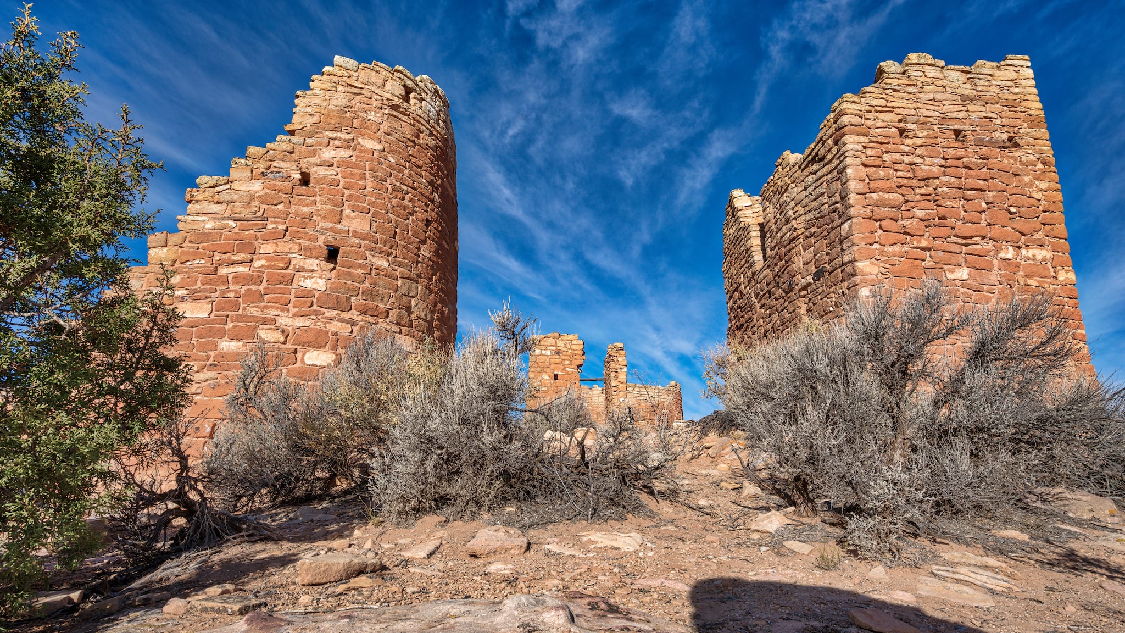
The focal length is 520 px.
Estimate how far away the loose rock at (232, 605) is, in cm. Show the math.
Endpoints: (188, 604), (266, 604)
Real span ≈ 32.9 cm
Span in the image = 266 − 188 = 78 px
Depth = focal length × real span ÷ span in the image = 520 × 32.9 ÷ 78 = 219.3 cm
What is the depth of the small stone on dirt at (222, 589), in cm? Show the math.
Endpoints: (202, 592), (237, 586)
Real span ≈ 16.6 cm
Span in the image = √((237 − 202)² + (592 − 586)²) = 36 px
Depth = focal length × real span ÷ span in the image = 520 × 16.6 ÷ 36 = 239.8 cm
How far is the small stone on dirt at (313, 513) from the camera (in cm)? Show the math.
Endpoints: (290, 518), (335, 515)
Real span ≈ 34.7 cm
Span in the image = √((335 − 290)² + (518 − 515)²) = 45 px
Depth = focal length × real span ÷ span in the image = 520 × 34.7 ÷ 45 = 401.0 cm
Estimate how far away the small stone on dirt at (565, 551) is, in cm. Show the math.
Endpoints: (542, 547), (593, 554)
Real span ≈ 30.1 cm
Span in the image = √((593 − 542)² + (554 − 547)²) = 51 px
Depth = focal length × real span ÷ span in the image = 520 × 30.1 ÷ 51 = 306.9 cm
